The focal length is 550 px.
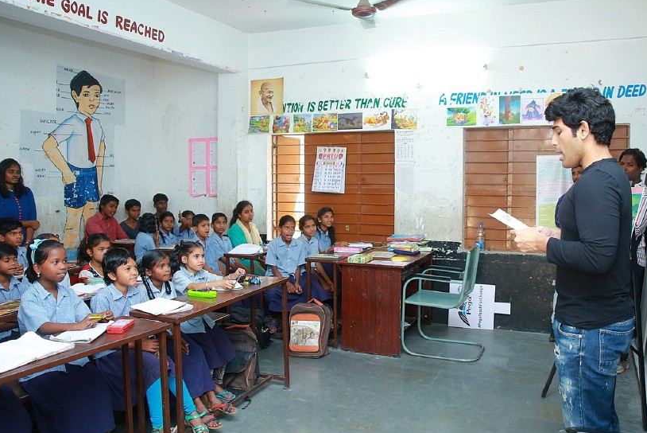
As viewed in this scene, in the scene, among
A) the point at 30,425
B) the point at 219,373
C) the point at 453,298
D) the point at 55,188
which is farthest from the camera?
the point at 55,188

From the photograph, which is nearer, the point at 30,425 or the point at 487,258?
the point at 30,425

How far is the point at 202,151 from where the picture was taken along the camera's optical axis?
291 inches

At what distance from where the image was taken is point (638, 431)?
10.4 ft

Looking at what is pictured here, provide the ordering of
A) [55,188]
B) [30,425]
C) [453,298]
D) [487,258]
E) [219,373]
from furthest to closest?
1. [55,188]
2. [487,258]
3. [453,298]
4. [219,373]
5. [30,425]

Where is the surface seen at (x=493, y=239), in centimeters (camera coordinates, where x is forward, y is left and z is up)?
(581, -182, -24)

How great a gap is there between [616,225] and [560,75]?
4194 mm

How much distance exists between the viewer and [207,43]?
632 centimetres

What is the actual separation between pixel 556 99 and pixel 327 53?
4886 millimetres

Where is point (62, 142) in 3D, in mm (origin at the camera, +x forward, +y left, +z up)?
(6544, 3028, 858)

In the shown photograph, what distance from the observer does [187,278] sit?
356 centimetres

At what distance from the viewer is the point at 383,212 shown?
634cm

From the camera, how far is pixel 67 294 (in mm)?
2958

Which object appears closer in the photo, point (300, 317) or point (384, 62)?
point (300, 317)

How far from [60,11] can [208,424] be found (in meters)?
3.55

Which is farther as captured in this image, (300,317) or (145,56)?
(145,56)

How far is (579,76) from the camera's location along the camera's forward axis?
17.4ft

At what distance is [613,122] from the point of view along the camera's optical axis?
1.79m

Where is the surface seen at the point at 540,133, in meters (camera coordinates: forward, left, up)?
(5.52, -2.22, 0.85)

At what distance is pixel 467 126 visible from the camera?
5761 mm

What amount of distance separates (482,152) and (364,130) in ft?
4.48

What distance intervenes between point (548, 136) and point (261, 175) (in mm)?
3395

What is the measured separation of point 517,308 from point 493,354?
89 cm
